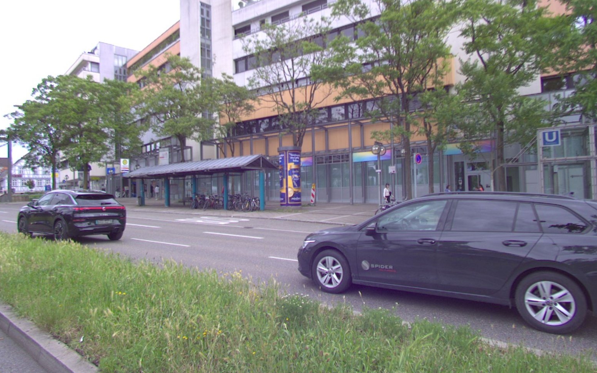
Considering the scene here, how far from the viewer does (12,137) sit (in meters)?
40.9

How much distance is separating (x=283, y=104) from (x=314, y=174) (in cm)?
602

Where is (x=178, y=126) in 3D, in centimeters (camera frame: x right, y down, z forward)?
(-954, -465, 3033)

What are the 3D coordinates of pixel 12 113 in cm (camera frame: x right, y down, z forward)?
(-2903, -716, 3833)

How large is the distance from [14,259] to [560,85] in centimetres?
3519

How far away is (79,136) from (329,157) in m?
25.1

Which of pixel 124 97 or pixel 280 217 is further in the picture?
pixel 124 97

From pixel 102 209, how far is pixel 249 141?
93.9 ft

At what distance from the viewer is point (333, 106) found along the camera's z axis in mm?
33720

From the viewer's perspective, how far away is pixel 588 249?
3862 millimetres

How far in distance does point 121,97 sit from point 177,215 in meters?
22.0

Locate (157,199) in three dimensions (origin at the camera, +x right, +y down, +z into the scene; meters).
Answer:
(-16.02, 1.45, 43.66)

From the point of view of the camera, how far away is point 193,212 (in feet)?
89.1

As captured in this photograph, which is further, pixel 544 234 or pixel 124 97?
pixel 124 97

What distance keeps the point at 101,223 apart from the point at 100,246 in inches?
33.2

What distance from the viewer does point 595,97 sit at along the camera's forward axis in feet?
44.5

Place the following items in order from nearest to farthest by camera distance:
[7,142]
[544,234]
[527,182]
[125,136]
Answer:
[544,234]
[527,182]
[125,136]
[7,142]

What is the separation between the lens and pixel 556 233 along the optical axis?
13.6 feet

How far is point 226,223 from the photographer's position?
19813 millimetres

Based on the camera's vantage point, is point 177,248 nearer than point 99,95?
Yes

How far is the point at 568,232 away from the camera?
4.07m

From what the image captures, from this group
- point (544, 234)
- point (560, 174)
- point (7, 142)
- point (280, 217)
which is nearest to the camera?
point (544, 234)

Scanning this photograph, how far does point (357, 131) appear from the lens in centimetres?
3214
